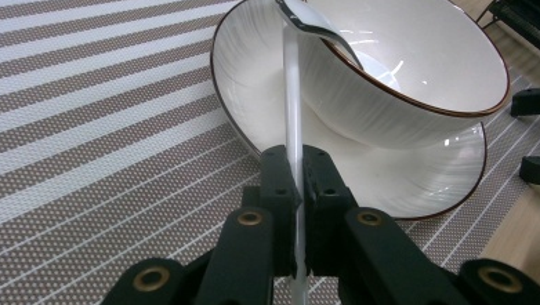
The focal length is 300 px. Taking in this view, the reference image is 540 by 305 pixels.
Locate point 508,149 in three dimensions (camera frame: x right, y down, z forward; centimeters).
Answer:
(19.6, -0.2, 24.8)

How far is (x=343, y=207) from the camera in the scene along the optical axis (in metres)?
0.078

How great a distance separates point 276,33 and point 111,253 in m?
0.173

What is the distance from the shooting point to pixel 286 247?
3.16 inches

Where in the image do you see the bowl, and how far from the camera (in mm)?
(415, 76), 193 mm

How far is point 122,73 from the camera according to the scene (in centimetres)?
17.8

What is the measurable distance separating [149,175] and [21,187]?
0.179 feet

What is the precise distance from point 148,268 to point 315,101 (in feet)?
0.385

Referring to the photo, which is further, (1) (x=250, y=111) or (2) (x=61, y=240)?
(1) (x=250, y=111)

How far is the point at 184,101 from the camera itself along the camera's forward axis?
18.1cm

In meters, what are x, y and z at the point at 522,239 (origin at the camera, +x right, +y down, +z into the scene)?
(0.168, 0.058, 0.201)

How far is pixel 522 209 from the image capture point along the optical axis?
0.709ft

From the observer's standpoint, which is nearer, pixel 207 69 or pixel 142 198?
pixel 142 198

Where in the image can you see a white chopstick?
(289, 90)

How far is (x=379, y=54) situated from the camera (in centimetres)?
19.6

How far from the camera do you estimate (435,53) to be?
188 mm

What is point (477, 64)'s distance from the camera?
0.565ft

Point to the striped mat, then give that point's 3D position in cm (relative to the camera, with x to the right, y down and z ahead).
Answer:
(82, 124), at (-9.9, -1.5, 15.5)

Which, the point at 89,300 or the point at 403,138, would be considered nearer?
the point at 89,300

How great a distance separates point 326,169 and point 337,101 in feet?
0.191
